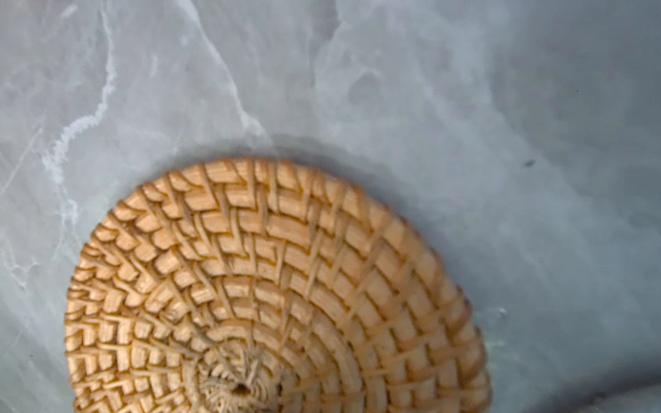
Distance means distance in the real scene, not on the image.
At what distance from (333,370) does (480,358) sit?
3.0 cm

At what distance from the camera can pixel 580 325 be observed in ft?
0.28

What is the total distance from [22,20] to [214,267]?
7.4 cm

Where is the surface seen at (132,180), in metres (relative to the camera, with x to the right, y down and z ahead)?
(-0.050, -0.006, 0.087)

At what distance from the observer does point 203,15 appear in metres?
0.08

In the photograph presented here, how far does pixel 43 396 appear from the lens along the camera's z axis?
0.10m

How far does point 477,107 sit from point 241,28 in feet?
0.16

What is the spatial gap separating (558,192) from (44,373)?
14.1cm

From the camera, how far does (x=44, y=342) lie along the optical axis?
9.7 cm

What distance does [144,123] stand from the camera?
84 millimetres

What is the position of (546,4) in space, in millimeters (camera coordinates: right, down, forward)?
(36, -33, 77)

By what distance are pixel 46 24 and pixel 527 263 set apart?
0.391 ft

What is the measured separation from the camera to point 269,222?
0.08m

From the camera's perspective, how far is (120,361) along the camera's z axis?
0.292 ft

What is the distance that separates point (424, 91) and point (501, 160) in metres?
0.02

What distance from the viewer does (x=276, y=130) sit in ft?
0.27

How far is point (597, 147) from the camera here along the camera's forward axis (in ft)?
0.26

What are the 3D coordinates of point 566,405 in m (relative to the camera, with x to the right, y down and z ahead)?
(0.048, 0.040, 0.088)
